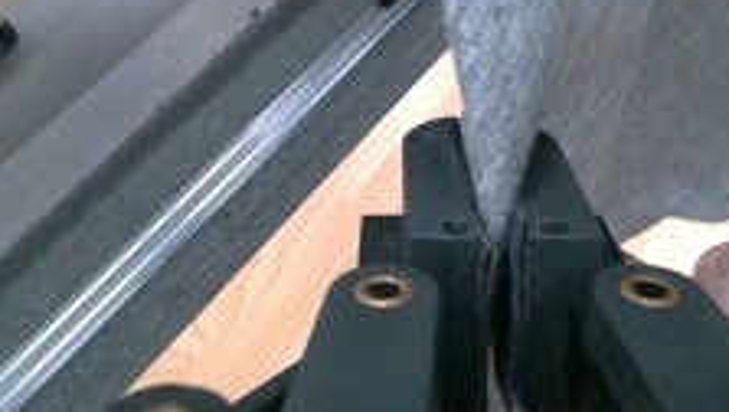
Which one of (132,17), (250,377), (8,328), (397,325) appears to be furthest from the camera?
(132,17)

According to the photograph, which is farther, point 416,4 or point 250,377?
point 416,4

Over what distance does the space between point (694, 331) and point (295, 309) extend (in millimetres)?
406

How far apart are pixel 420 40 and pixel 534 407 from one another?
135.7 cm

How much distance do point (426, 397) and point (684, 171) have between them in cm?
16.1

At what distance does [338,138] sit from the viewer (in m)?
1.31

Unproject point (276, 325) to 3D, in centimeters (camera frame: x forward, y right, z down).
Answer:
(45.8, -5.4, 7.4)

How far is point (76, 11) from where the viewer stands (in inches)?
67.17

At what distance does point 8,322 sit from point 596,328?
136.8 centimetres

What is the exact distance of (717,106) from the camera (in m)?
0.18

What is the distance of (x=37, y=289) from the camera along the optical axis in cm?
129.0

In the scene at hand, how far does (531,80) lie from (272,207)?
1189 millimetres

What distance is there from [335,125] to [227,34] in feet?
1.28

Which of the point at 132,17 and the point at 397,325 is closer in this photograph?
the point at 397,325

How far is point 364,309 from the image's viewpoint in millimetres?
71

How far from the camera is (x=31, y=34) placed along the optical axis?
5.587ft

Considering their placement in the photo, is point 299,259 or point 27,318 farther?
point 27,318

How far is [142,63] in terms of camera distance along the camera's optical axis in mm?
1544

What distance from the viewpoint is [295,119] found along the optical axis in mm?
1355

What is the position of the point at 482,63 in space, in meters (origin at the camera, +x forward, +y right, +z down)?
(0.082, 0.014, -0.017)

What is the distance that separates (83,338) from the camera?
3.977 feet

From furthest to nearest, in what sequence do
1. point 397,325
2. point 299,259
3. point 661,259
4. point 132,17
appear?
point 132,17
point 299,259
point 661,259
point 397,325

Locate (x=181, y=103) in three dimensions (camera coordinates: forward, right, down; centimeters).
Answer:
(144.8, -37.0, -21.1)
